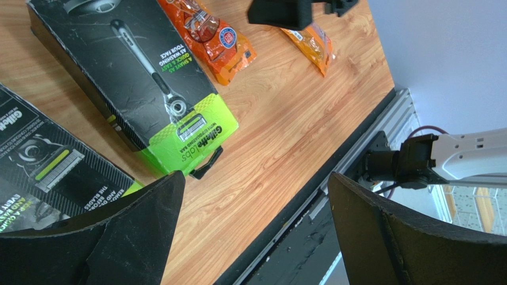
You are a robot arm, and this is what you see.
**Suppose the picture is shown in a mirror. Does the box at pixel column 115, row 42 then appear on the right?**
Yes

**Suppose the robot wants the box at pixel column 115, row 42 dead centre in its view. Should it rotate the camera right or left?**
Left

